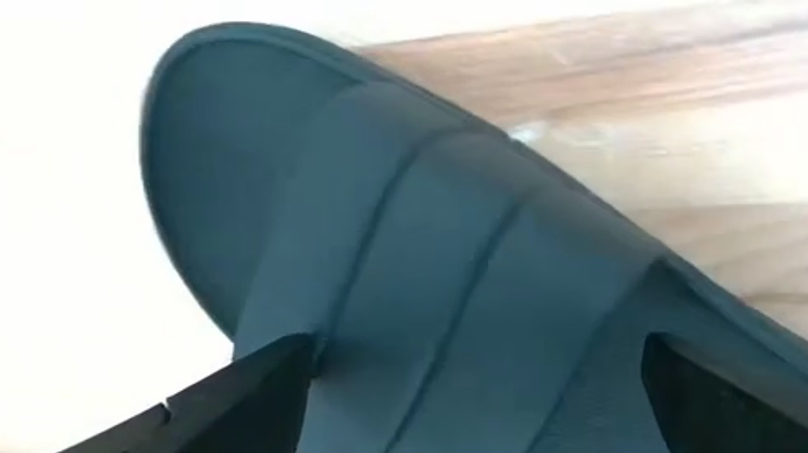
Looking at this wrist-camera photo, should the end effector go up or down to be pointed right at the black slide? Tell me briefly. In the picture, down.
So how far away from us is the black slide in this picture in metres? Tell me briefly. 0.144 m, roughly.
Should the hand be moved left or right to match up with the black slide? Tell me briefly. Right, that's it.
